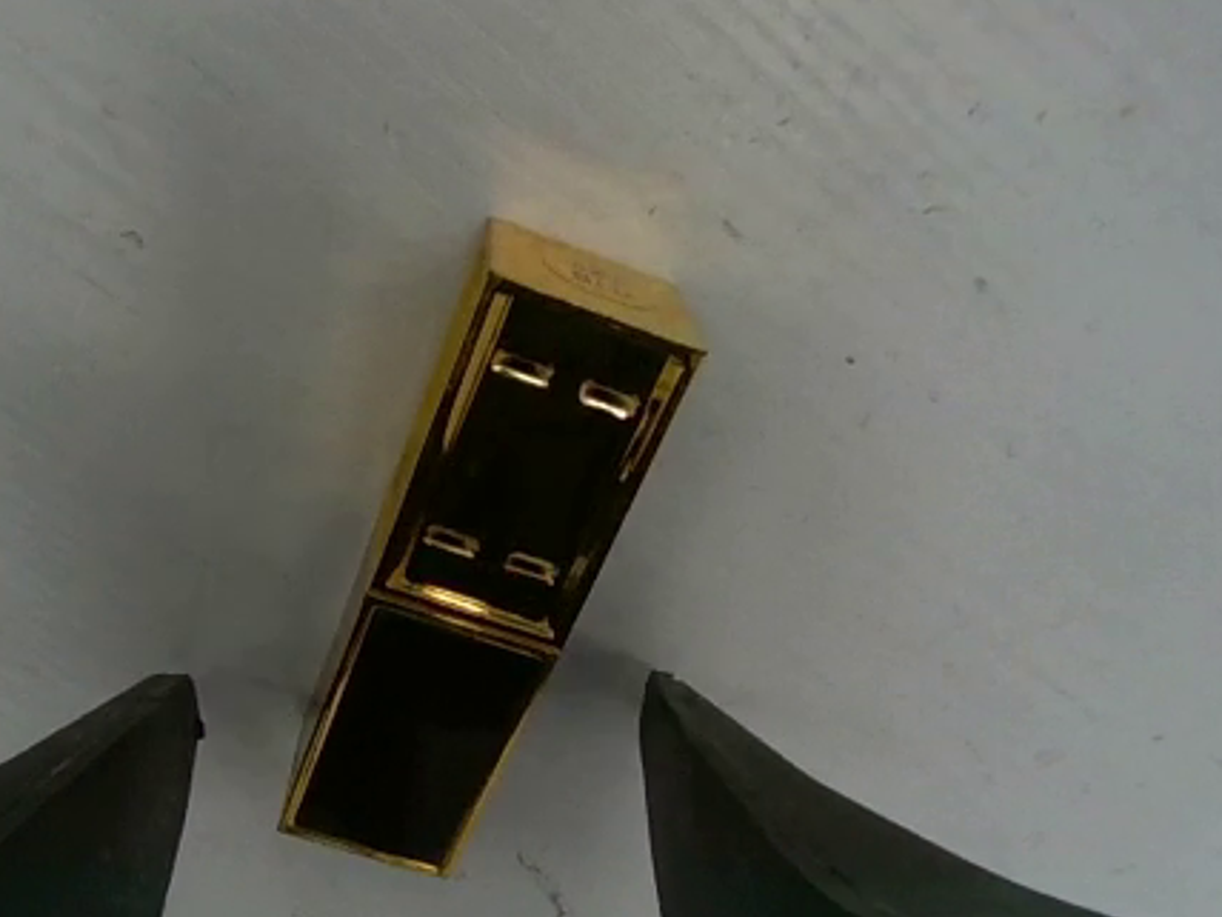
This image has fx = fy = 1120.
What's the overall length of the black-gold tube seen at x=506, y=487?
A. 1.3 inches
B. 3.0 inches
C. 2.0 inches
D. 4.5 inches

B

